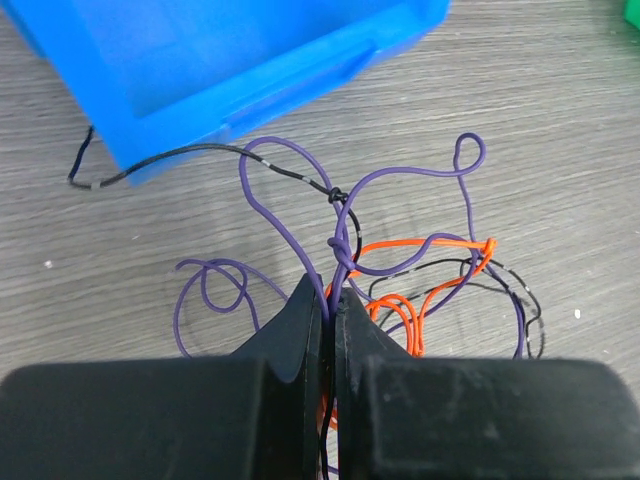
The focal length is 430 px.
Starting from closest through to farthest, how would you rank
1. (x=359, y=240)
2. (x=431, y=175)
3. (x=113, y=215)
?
(x=113, y=215) → (x=359, y=240) → (x=431, y=175)

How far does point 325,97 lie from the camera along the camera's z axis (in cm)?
23.1

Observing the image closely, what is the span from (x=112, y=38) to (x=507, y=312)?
0.852ft

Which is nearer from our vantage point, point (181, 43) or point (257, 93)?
point (257, 93)

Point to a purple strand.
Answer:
(276, 226)

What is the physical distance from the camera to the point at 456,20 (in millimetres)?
259

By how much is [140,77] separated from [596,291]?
0.307m

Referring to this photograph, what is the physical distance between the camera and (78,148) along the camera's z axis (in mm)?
196

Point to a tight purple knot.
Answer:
[338, 245]

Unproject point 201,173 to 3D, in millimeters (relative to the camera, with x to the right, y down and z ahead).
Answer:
(-57, -32, 211)

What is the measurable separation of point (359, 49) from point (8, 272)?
174 mm

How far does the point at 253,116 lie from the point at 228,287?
8.3 cm

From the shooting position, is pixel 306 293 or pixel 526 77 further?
pixel 526 77

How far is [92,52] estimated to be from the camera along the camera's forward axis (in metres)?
0.114

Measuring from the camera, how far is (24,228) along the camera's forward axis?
0.189 m

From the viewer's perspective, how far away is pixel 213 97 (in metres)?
0.160

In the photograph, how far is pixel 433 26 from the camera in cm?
18.8

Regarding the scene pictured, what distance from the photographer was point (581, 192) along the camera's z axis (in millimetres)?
285

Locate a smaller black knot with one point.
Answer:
(336, 193)

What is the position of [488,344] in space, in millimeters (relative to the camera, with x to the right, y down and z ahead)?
(103, 64, 258)

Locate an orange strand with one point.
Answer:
[416,243]
